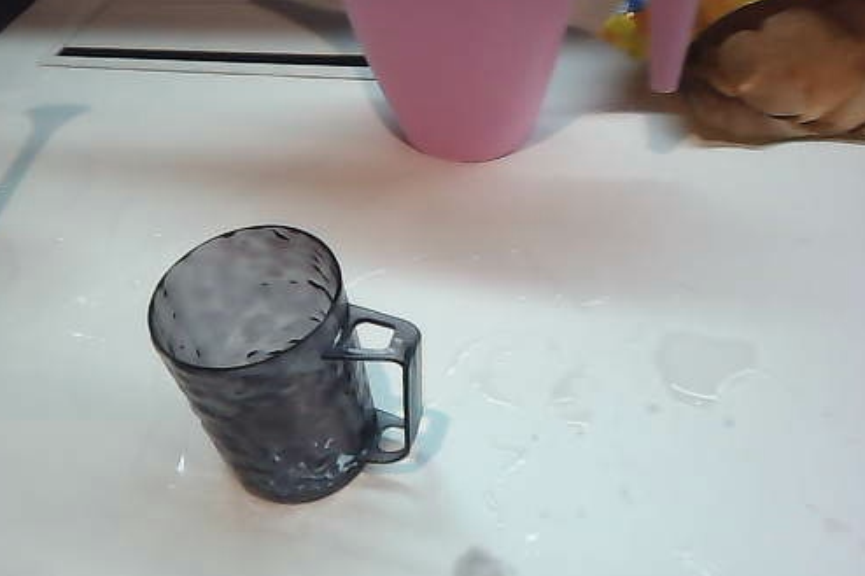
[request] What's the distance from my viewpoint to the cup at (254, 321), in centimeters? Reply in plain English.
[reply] The cup at (254, 321) sits 33.6 cm from the camera.
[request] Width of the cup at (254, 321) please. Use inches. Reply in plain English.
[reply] Width-wise, the cup at (254, 321) comes in at 3.0 in.
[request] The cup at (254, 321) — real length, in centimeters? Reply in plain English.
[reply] The longest side of the cup at (254, 321) is approximately 11.5 cm.
